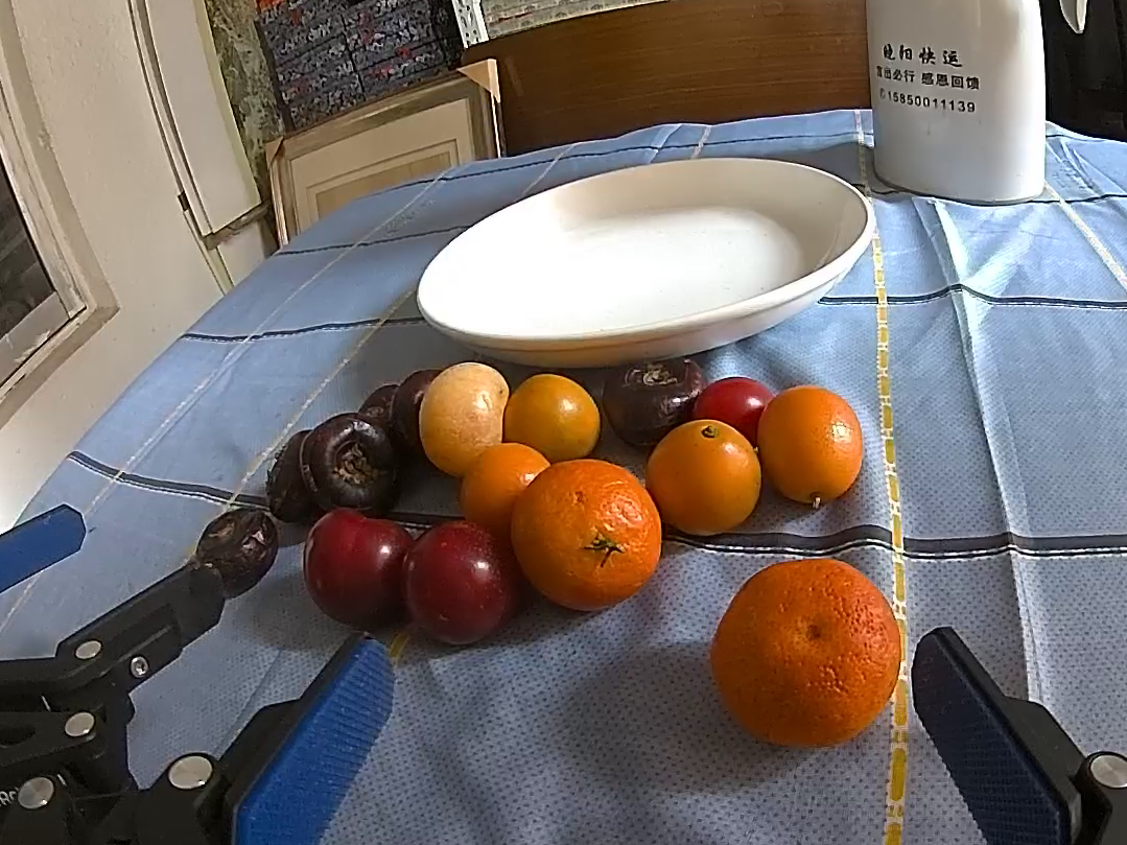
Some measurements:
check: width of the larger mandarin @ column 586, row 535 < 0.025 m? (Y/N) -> N
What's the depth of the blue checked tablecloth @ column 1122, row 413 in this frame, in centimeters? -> Maybe 21.5 cm.
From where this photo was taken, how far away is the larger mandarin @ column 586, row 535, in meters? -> About 0.177 m from the camera.
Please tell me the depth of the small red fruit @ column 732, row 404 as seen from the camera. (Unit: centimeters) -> 23.1 cm or so.
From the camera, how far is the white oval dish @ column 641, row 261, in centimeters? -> Looks like 37.6 cm.
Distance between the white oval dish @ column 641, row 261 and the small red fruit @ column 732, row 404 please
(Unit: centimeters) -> The distance is about 17.9 cm.
